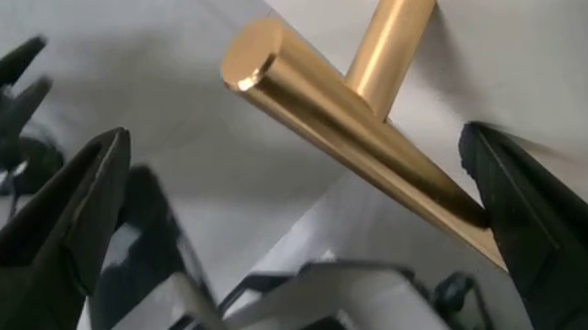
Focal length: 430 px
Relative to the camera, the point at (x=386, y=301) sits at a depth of 76.2 cm.
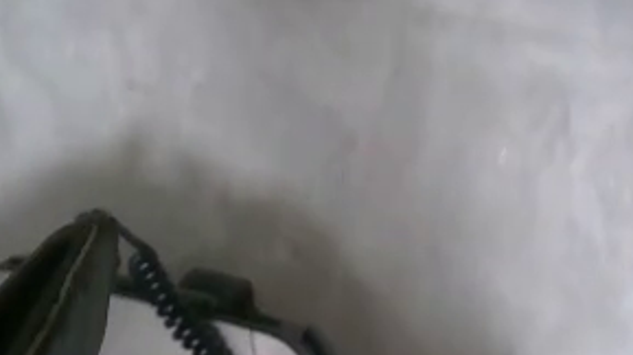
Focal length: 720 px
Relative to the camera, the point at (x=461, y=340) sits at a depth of 66.2 cm.
